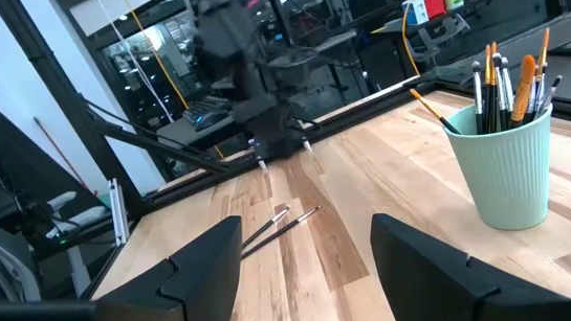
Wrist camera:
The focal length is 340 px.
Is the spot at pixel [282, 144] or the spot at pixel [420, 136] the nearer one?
the spot at pixel [420, 136]

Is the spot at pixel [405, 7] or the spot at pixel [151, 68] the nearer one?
the spot at pixel [405, 7]

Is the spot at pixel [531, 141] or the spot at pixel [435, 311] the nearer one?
the spot at pixel [435, 311]

